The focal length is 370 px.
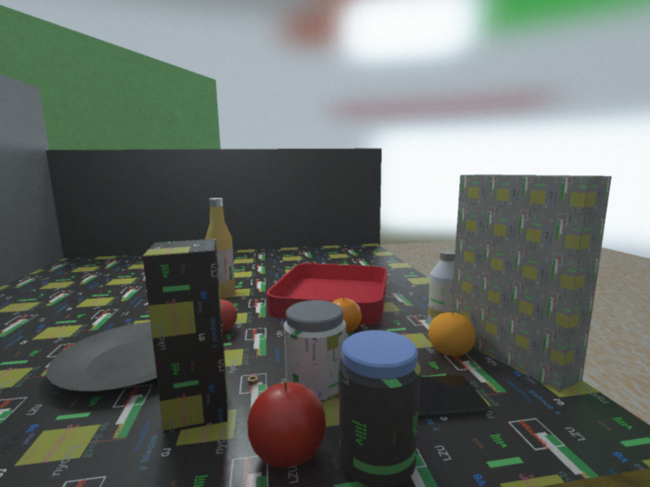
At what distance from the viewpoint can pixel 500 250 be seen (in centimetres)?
54.3

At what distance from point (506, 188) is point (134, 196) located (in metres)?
1.182

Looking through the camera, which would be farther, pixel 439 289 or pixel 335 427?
pixel 439 289

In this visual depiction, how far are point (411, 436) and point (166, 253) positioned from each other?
0.302 m

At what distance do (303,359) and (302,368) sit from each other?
1.4 cm

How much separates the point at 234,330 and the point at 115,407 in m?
0.242

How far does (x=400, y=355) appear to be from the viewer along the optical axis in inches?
13.12

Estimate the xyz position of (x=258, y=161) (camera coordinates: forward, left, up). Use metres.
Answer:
(1.305, 0.237, 0.295)

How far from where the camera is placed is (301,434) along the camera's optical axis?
13.58 inches

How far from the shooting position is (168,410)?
0.416 meters

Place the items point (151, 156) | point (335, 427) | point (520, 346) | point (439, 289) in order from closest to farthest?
1. point (335, 427)
2. point (520, 346)
3. point (439, 289)
4. point (151, 156)

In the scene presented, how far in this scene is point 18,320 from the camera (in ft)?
2.451

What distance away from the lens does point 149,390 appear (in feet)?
1.649

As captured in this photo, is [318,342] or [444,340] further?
[444,340]

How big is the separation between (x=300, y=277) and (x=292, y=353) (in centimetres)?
51.9

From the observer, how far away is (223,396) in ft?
1.413

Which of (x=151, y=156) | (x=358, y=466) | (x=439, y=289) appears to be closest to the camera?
(x=358, y=466)

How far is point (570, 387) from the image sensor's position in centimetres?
49.7

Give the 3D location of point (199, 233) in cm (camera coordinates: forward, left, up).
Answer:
(132.2, 45.4, 3.7)

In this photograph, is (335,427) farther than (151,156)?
No

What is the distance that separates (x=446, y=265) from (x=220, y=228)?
1.623 ft

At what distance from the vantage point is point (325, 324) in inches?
17.76

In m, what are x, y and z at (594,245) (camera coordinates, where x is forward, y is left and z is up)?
(0.462, -0.340, -0.003)
